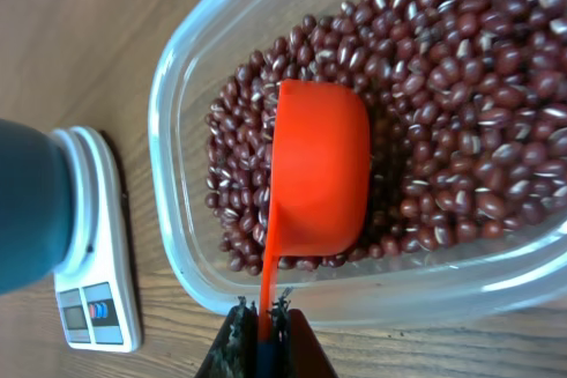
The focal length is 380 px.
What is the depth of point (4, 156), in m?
0.284
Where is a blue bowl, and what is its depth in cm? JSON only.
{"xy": [13, 187], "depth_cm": 28.2}
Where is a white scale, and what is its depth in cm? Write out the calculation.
Pixel: (92, 283)
Opposite edges: (71, 127), (103, 350)
Apparent size = √((103 − 71)² + (350 − 127)²) = 225 px
Real size ≈ 21.1 cm
Depth = focal length × real size / apparent size = 380 × 21.1 / 225 = 35.6 cm
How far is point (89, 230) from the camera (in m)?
0.327
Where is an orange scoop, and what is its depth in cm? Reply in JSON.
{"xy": [321, 128], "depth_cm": 10.9}
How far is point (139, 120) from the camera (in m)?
0.330
